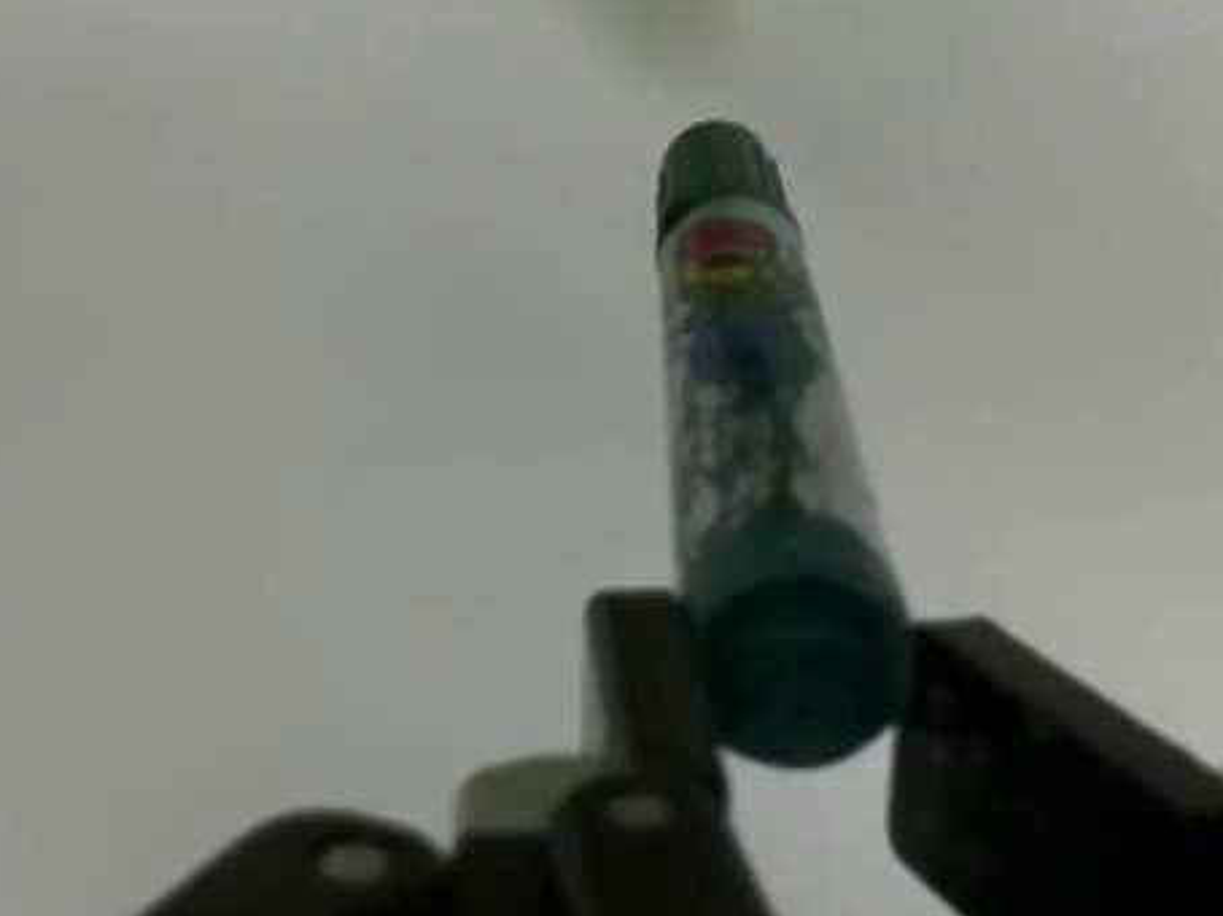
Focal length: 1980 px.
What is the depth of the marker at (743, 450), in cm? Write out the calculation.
True span ≈ 1.8 cm
Endpoints: (671, 471), (853, 420)
Apparent span = sqrt((853 - 671)^2 + (471 - 420)^2) = 189 px
Depth = focal length * true span / apparent span = 1980 * 1.8 / 189 = 18.9 cm
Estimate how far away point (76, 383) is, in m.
0.397
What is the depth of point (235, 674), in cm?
40.4
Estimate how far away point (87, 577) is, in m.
0.404
